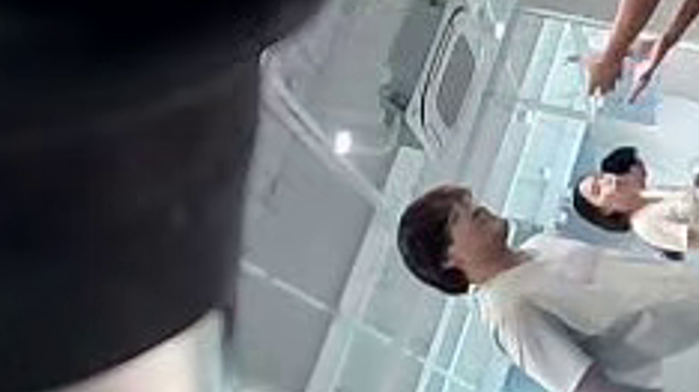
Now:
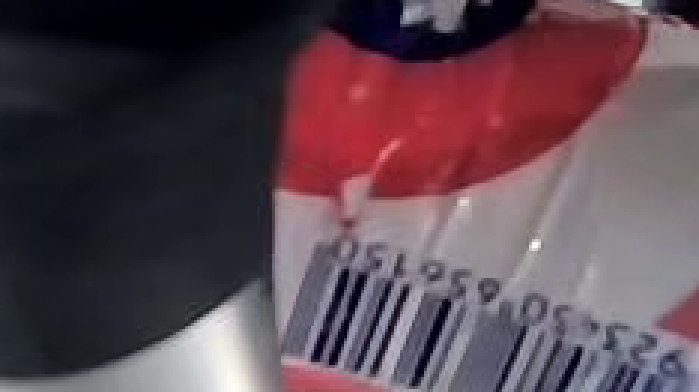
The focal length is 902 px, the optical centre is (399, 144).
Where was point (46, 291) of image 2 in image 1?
on the gripper
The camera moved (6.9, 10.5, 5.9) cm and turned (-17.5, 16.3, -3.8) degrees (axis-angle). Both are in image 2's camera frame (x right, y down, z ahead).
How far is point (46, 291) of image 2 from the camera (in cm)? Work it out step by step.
Match in image 1: it moves with the camera, so can't triangulate
Depth by eye ≈ 6.5 cm
